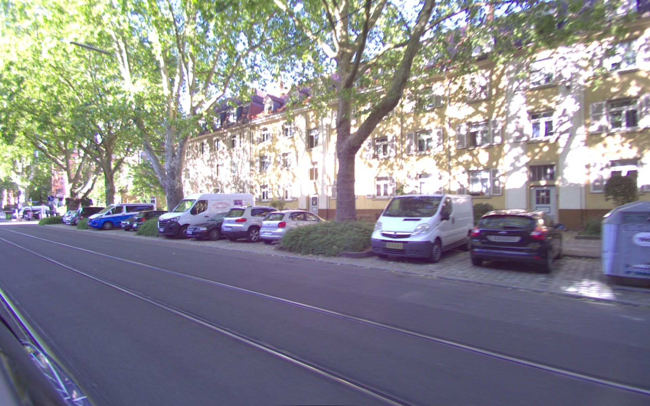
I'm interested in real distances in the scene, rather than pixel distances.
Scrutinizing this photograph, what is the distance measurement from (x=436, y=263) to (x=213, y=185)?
34.7 metres

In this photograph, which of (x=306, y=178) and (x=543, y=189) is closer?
(x=543, y=189)

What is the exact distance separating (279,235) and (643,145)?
57.3 feet

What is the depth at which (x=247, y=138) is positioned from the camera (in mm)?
35689

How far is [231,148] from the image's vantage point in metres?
38.0

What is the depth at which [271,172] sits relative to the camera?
3346cm

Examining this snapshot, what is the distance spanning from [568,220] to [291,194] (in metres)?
21.3

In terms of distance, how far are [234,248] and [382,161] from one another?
1443 centimetres

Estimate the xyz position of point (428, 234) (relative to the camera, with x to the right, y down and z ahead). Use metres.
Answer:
(2.92, 0.85, 9.09)

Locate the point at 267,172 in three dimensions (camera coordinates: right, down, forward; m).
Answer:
(-5.32, -2.86, 34.24)

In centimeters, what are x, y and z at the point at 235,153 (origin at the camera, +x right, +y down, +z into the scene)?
(-935, -518, 3722)

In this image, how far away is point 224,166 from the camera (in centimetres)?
3851

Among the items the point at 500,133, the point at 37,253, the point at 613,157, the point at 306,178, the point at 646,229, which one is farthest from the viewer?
the point at 306,178

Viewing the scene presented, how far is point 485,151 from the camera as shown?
20.4m

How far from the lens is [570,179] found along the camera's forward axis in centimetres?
1758

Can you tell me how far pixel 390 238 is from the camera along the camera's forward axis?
31.0 feet

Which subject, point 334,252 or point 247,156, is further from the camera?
point 247,156

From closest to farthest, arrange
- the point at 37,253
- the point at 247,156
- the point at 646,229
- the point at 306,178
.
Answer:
the point at 646,229, the point at 37,253, the point at 306,178, the point at 247,156

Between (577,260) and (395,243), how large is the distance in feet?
18.3

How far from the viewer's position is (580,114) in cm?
1741

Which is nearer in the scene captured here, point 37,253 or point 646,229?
point 646,229

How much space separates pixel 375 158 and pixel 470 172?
7029mm

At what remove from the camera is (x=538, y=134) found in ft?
65.2
